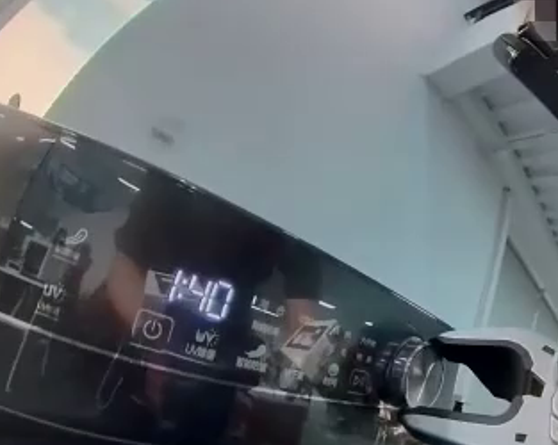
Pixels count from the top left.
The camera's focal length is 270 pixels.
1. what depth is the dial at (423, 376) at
Roughly 168 mm
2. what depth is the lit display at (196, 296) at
Roughly 142 mm
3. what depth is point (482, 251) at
Roughly 1515 mm
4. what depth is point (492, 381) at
Roughly 151 mm
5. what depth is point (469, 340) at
Roughly 167 mm
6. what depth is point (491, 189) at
Roughly 1676 mm
